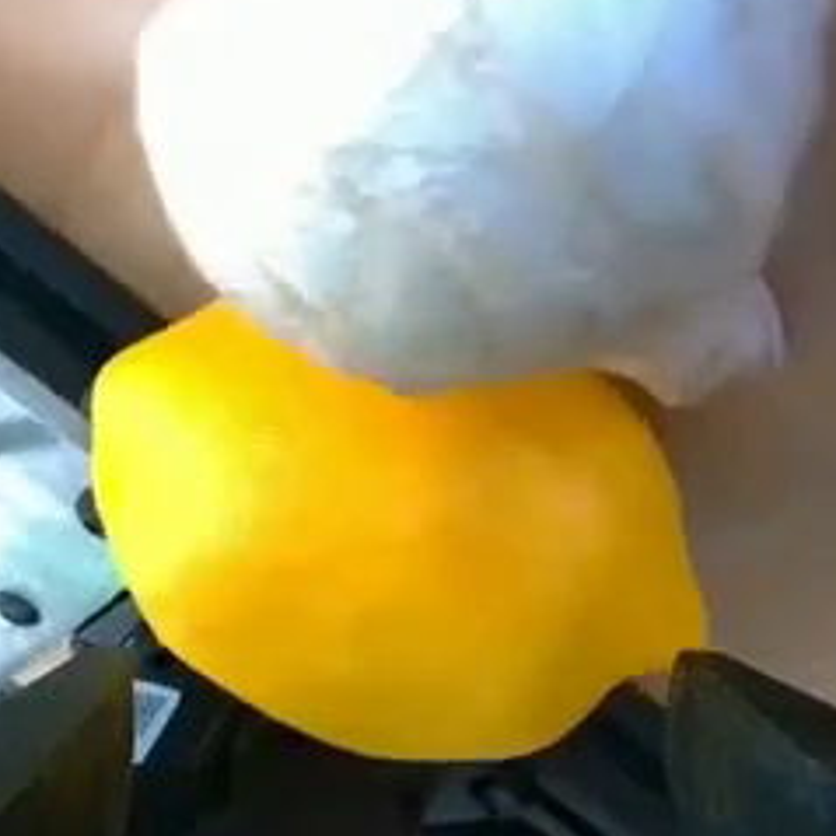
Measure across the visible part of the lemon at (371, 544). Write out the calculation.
Actual size ≈ 6.4 cm
Edges: (95, 495), (701, 603)
Size in pixels = √((701 − 95)² + (603 − 495)²) = 616 px
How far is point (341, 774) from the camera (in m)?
0.15
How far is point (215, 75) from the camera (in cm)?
7.4
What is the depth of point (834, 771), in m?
0.08
